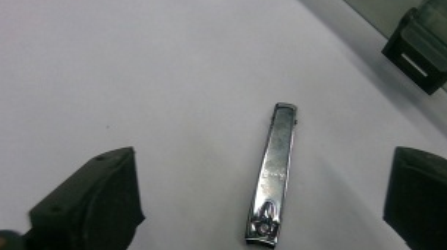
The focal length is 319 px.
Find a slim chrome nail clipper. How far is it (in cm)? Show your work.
Position in the image: (270, 177)
Edge pixels: (259, 243), (287, 104)
Span in pixels = sqrt((287 - 259)^2 + (243 - 104)^2) = 142 px
True span: about 5.6 cm
Depth = focal length * true span / span in pixels = 319 * 5.6 / 142 = 12.6 cm
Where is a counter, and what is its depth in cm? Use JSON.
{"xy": [76, 76], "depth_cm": 13.8}
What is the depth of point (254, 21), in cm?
14.1
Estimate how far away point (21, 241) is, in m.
0.063
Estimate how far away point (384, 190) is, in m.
0.121
